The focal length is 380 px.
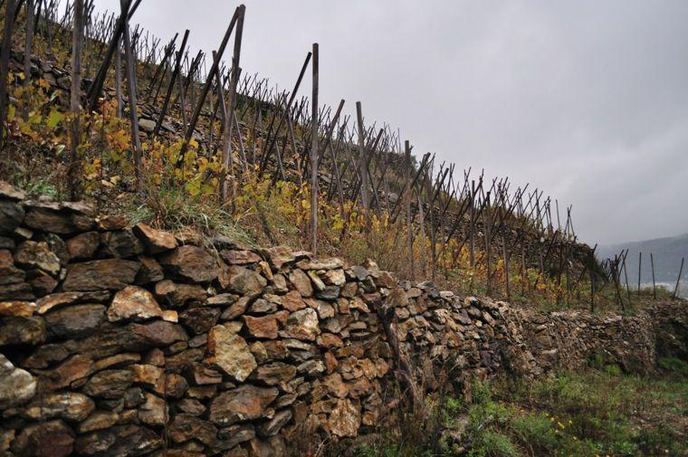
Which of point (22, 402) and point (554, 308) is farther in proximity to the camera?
point (554, 308)

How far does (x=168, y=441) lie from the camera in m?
2.42

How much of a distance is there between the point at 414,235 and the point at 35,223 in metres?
6.13

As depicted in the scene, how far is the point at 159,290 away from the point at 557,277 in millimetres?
11783

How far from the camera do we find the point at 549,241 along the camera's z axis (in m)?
13.5

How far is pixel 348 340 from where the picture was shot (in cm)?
394

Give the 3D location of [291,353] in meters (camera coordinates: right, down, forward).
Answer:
(-0.44, 1.07, 3.25)

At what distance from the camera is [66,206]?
88.2 inches

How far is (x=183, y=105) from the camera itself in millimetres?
5684

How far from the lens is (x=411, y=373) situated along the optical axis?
420 centimetres

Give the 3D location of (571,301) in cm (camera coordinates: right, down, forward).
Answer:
(615, 198, 1028)

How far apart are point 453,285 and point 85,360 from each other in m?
6.39

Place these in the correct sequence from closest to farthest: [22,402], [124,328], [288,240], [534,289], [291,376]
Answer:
1. [22,402]
2. [124,328]
3. [291,376]
4. [288,240]
5. [534,289]

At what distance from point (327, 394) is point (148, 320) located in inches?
70.2

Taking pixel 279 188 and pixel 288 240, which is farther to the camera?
pixel 279 188

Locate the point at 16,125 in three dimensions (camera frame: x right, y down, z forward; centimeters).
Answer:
(-233, -73, 271)

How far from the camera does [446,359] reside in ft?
16.5

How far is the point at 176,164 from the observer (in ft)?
11.7

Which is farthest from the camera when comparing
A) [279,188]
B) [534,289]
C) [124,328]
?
[534,289]

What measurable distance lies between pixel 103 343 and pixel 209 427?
0.91 m

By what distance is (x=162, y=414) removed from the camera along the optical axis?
7.88ft

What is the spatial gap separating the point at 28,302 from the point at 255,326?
1456 millimetres

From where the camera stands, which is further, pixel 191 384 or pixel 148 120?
pixel 148 120
